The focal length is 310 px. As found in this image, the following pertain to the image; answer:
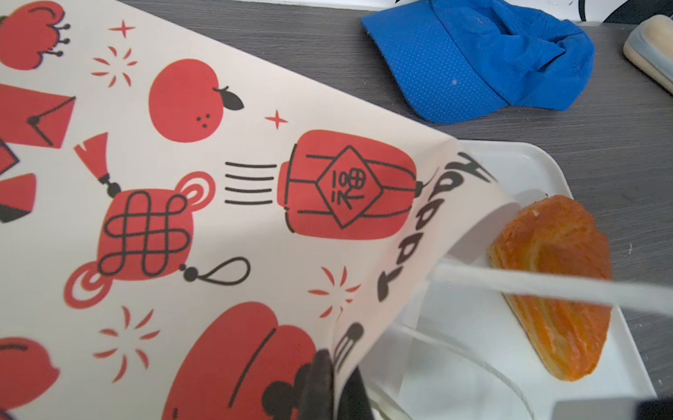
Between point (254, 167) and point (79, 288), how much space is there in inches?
3.58

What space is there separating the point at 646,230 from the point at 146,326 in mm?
453

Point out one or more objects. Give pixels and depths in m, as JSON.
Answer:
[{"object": "white tray", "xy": [523, 160], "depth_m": 0.325}]

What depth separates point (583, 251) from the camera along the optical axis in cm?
24.2

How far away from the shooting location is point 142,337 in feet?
0.439

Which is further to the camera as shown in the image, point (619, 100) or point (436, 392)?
point (619, 100)

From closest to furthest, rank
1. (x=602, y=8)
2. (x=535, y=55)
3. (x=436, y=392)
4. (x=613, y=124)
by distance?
(x=436, y=392)
(x=535, y=55)
(x=613, y=124)
(x=602, y=8)

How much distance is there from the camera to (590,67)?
35.9 cm

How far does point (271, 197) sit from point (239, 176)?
0.065ft

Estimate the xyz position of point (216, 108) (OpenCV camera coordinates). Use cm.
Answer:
(-6.6, -5.2, 16.6)

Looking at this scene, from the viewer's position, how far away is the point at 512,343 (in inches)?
9.92

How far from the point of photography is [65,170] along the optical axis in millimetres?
145

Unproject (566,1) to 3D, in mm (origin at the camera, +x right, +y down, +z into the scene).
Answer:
(348, -297, 461)

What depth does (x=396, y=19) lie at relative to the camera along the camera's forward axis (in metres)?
0.330

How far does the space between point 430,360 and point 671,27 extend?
0.539 metres

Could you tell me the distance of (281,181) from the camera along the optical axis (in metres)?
0.159

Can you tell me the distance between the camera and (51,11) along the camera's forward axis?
16.6cm

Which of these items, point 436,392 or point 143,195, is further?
point 436,392
